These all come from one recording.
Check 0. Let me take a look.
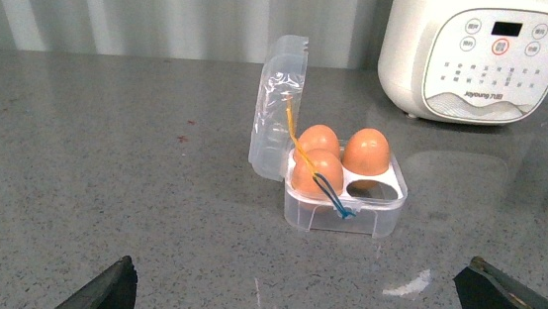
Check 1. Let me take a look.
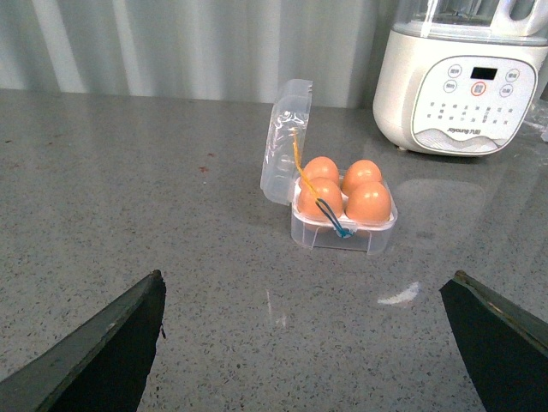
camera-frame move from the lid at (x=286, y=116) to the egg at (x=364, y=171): 3.2 inches to the right, 1.8 inches down and 1.3 inches forward
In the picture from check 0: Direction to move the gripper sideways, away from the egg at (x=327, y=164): left.
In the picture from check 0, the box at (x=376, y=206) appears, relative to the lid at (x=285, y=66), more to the right.
